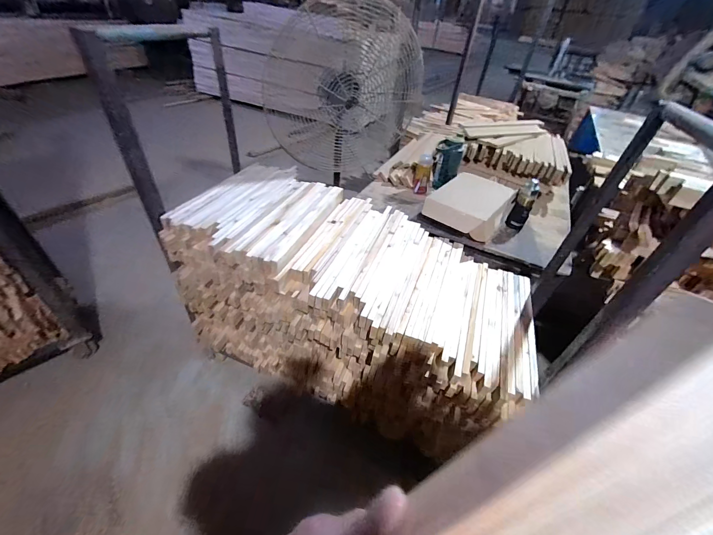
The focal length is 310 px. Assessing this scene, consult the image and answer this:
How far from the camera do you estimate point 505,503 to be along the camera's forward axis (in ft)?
0.643

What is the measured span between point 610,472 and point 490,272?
109.4 cm

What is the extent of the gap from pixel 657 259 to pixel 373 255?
676 millimetres

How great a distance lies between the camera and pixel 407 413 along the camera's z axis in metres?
1.090

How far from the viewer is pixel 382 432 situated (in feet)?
3.871

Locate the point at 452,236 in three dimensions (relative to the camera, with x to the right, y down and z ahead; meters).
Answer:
(0.391, -0.126, 1.261)

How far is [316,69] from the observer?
4.465 ft

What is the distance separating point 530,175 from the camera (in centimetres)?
159.0

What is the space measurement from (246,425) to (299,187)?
42.13 inches

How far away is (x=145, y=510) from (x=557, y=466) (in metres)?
1.540

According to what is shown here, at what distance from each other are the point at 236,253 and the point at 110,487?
1.142 metres

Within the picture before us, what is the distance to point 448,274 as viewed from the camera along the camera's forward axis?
3.565 feet

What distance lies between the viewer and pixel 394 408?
1111mm

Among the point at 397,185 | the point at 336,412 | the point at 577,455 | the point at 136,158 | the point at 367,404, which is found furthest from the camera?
the point at 397,185

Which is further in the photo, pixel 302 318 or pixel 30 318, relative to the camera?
pixel 30 318

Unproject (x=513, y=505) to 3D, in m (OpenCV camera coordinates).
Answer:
(0.099, 0.150, 0.195)

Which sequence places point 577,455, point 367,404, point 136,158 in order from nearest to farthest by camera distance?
point 577,455 → point 136,158 → point 367,404

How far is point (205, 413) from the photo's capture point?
1414 mm

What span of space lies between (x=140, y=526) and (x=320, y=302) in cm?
111.2

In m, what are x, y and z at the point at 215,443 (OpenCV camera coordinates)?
(-0.611, 0.760, 1.335)

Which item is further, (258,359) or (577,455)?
(258,359)

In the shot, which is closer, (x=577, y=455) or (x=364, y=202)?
(x=577, y=455)

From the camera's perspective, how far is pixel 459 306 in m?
1.040
